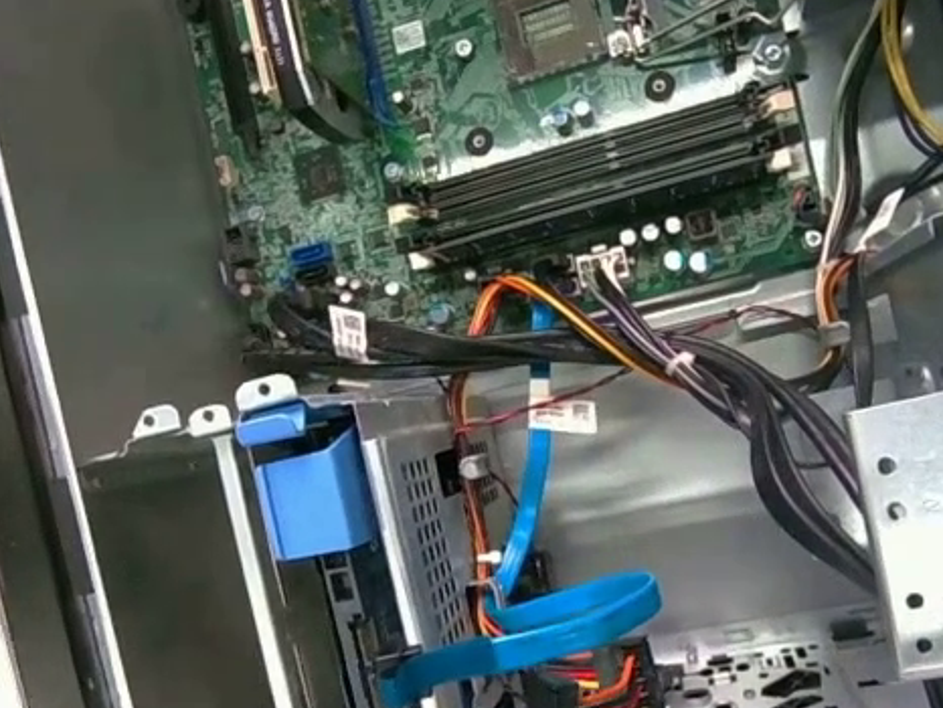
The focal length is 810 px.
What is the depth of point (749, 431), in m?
0.25
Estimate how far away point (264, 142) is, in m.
0.36
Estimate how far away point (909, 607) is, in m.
0.17
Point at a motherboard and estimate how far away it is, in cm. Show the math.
Location: (442, 118)
Edge pixels: (213, 138), (800, 138)
Size in the image = 800 − 213 = 587 px
Real size ≈ 25.0 cm
Depth = focal length × real size ÷ size in the image = 810 × 25.0 ÷ 587 = 34.5 cm
